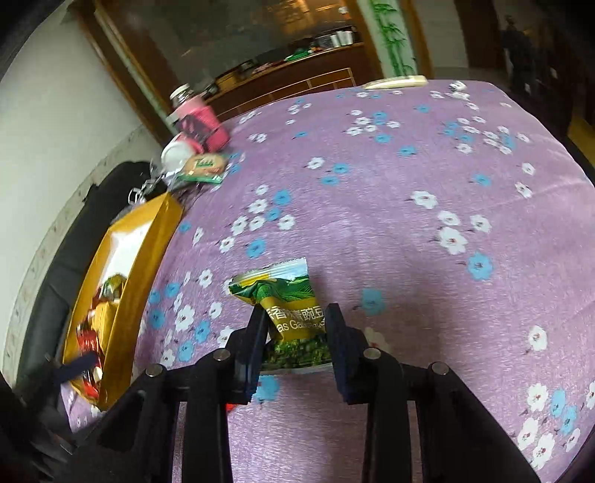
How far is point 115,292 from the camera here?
24.0 centimetres

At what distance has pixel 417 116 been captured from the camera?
0.265 m

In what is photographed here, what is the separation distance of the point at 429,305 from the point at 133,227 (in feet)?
1.576

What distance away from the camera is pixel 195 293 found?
21.8 cm

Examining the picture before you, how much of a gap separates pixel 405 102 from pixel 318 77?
30.84 inches

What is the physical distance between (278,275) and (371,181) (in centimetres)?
15.7

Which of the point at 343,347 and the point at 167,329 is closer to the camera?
the point at 343,347

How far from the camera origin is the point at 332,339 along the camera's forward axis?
9.2 centimetres

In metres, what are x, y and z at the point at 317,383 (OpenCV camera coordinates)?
(0.014, 0.085, 0.129)

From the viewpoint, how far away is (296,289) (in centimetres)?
12.1

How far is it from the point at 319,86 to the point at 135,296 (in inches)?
43.65

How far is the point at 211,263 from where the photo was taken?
236 mm

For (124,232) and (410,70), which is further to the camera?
(410,70)

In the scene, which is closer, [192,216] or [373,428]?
[373,428]

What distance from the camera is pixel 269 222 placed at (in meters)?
0.241

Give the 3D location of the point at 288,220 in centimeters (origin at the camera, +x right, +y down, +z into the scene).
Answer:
(-0.8, -3.0, 23.2)

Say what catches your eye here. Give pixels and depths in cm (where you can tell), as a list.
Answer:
- wooden counter [298, 74]: 85.0 cm
- black sofa [93, 208]
- round table [428, 230]: 16.3 cm

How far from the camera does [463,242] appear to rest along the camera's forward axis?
14.3 centimetres
